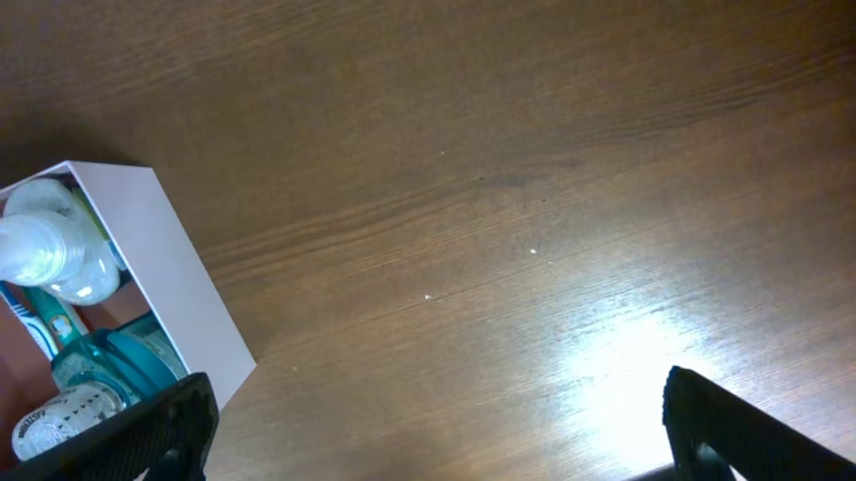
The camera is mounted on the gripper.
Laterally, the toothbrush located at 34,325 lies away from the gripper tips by 31.4 centimetres left.
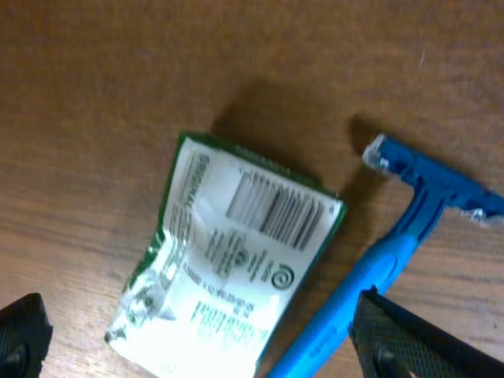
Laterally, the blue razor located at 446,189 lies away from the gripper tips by 7.4 centimetres right.
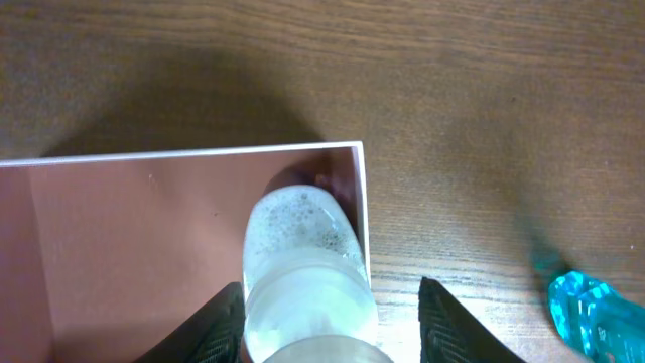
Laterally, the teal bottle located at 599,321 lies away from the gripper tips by 17.8 centimetres right.
